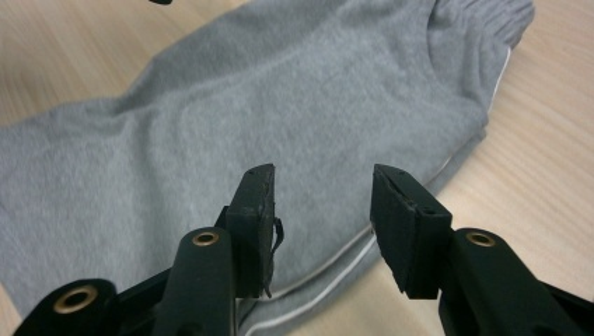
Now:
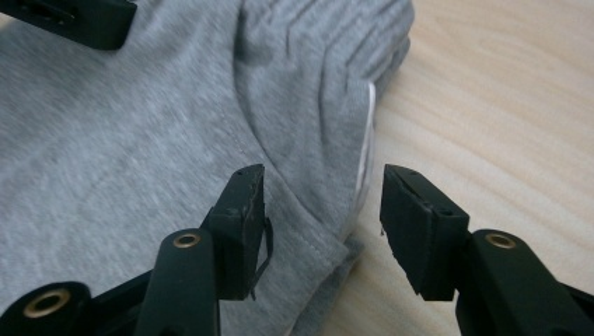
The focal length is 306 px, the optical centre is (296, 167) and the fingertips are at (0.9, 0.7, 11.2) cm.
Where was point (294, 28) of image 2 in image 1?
[466, 12]
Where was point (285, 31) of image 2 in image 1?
[461, 12]
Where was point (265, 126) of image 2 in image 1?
[439, 62]
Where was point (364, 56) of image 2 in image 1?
[503, 34]
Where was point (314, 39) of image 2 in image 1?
[477, 19]
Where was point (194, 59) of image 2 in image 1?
[404, 18]
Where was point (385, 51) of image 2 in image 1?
[518, 34]
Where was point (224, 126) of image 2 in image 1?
[416, 57]
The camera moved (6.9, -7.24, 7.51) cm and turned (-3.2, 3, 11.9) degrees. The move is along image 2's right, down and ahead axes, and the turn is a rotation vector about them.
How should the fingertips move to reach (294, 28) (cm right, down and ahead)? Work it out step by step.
Match in image 1: (466, 12)
Lens distortion: small
Corrected for the turn = (466, 12) rotated by (3.2, -3, -11.9) degrees = (414, -37)
Parallax in x = 414 - 294 = 120 px
Pixels from centre = 414 - 296 = 118 px
Depth = (focal length * move right - pixels from centre * move ahead) / parallax = (306 * 6.9 - 118 * 7.51) / 120 = (2111.4 - 886.18) / 120 = 1225.22 / 120 = 10.2 cm
Right of the camera = (x - centre x) * depth / focal length = (294 - 296) * 10.2 / 306 = -0.1 cm
Down from the camera = (y - centre y) * depth / focal length = (28 - 167) * 10.2 / 306 = -4.6 cm
From the fingertips = (right, down, depth) - fingertips = (-0.1, -4.6, 10.2) - (0.9, 0.7, 11.2) = (-1.0, -5.3, -1.0) cm
If I closed now, would that point be between the fingertips? no
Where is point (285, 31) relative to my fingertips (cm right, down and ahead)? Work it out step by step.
Match in image 1: (461, 12)
Lens distortion: small
Corrected for the turn = (461, 12) rotated by (3.2, -3, -11.9) degrees = (409, -36)
Parallax in x = 409 - 285 = 124 px
Pixels from centre = 409 - 296 = 113 px
Depth = (focal length * move right - pixels from centre * move ahead) / parallax = (306 * 6.9 - 113 * 7.51) / 124 = (2111.4 - 848.63) / 124 = 1262.77 / 124 = 10.2 cm
Right of the camera = (x - centre x) * depth / focal length = (285 - 296) * 10.2 / 306 = -0.4 cm
Down from the camera = (y - centre y) * depth / focal length = (31 - 167) * 10.2 / 306 = -4.5 cm
From the fingertips = (right, down, depth) - fingertips = (-0.4, -4.5, 10.2) - (0.9, 0.7, 11.2) = (-1.3, -5.2, -1.0) cm
If I closed now, would that point be between the fingertips? no
